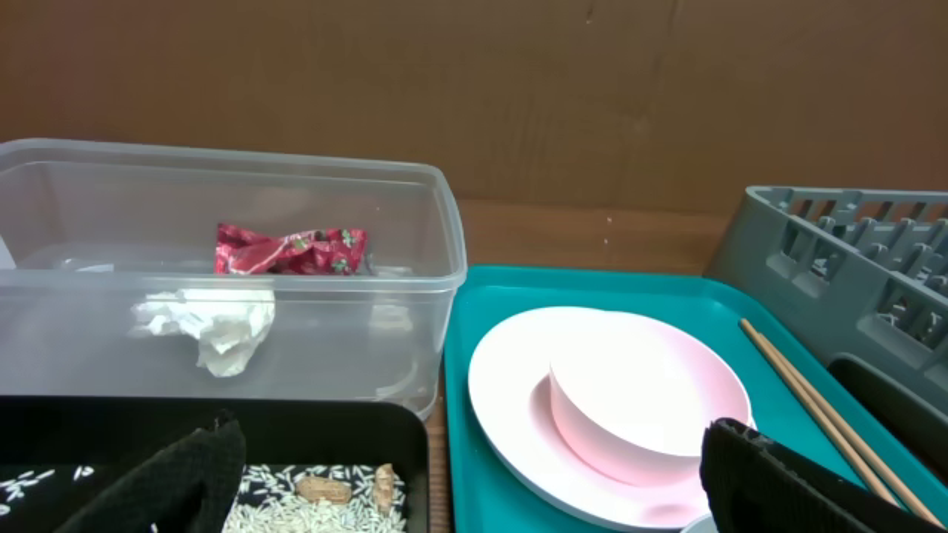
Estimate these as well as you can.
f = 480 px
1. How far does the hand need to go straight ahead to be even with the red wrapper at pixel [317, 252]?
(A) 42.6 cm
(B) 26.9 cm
(B)
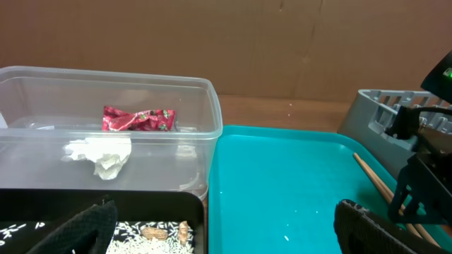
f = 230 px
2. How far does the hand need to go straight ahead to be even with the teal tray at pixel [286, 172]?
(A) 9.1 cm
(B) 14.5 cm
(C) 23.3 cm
(C)
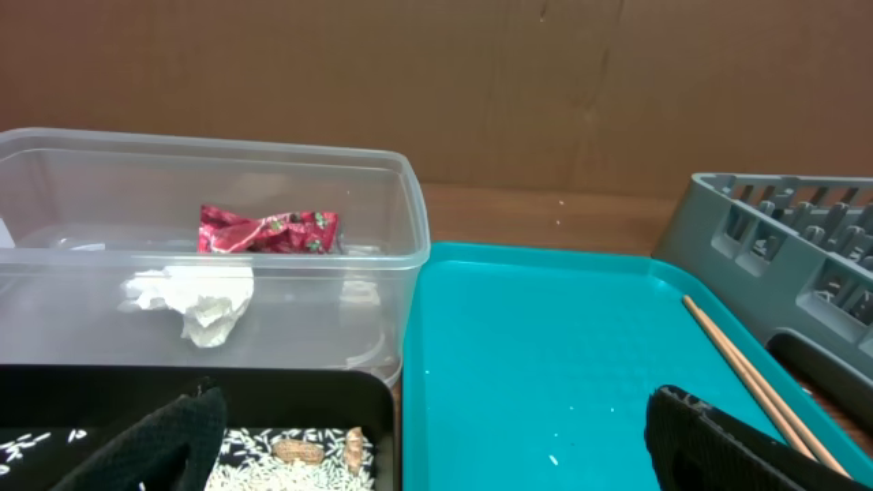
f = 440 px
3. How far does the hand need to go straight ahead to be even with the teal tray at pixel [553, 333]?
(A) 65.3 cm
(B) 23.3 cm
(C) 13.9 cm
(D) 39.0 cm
(B)
